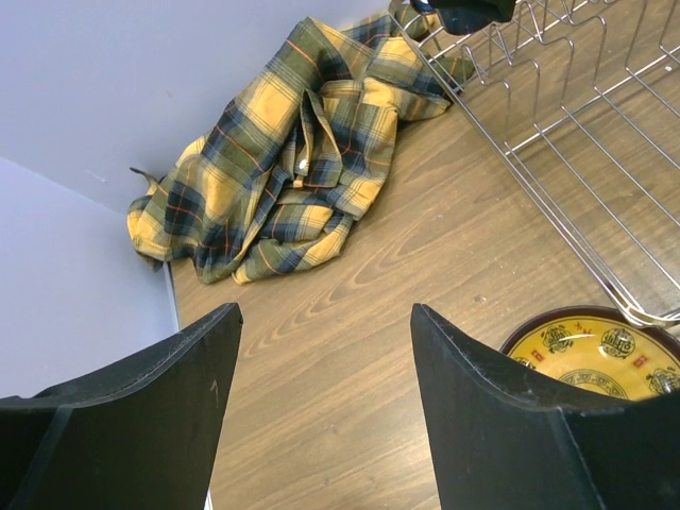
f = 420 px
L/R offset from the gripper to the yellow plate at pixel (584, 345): right by 20.5 cm
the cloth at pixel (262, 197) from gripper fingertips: 40.3 cm
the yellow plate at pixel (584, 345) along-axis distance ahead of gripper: 8.2 cm
